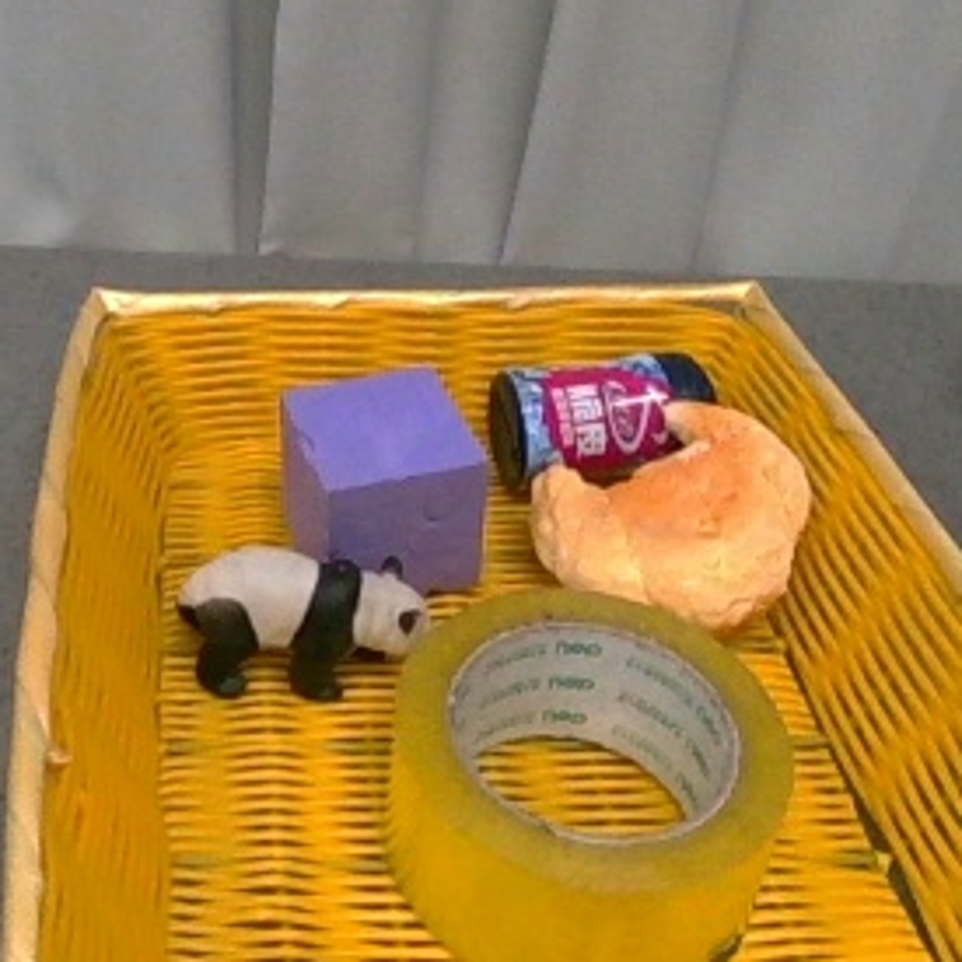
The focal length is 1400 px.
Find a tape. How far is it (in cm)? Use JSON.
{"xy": [557, 911], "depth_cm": 34.8}
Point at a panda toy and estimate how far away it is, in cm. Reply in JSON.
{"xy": [260, 596], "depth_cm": 43.9}
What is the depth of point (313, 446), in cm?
46.8
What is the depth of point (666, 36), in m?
0.642
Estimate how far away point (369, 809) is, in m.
0.422
